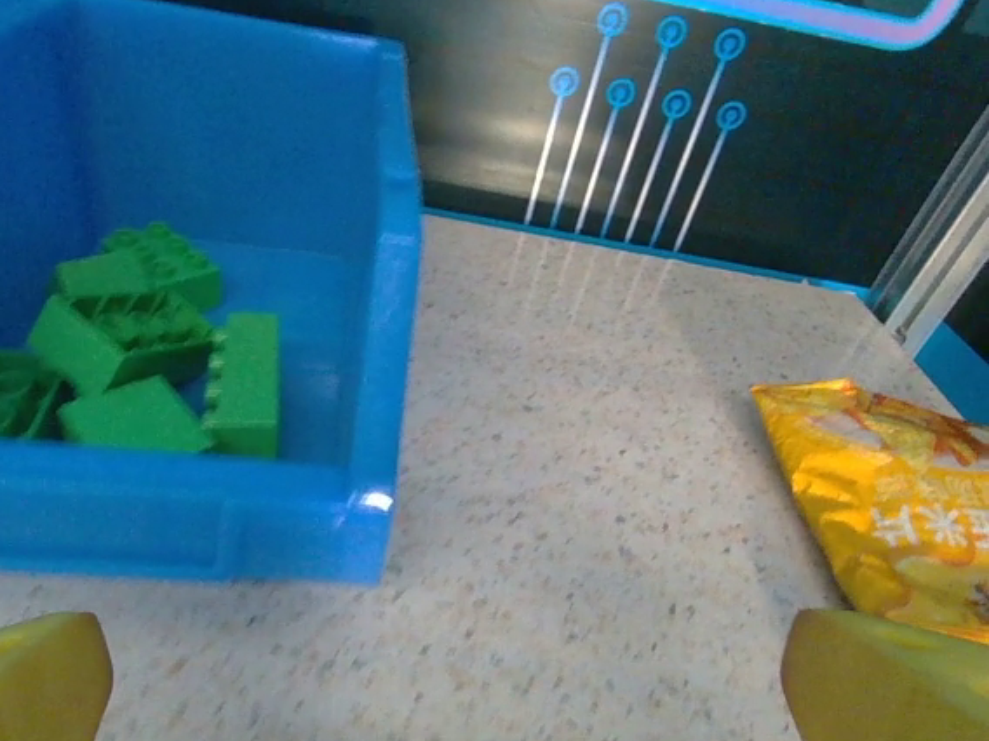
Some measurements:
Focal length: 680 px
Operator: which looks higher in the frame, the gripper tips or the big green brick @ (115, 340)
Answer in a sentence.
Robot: The big green brick @ (115, 340) is higher in the frame.
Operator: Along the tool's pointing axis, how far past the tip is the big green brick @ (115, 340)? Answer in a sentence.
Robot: That'd be 13.8cm.
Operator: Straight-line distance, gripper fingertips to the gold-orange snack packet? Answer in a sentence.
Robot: It's 24.6cm.
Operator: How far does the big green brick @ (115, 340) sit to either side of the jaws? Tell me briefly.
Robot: 10.6cm to the left, roughly.
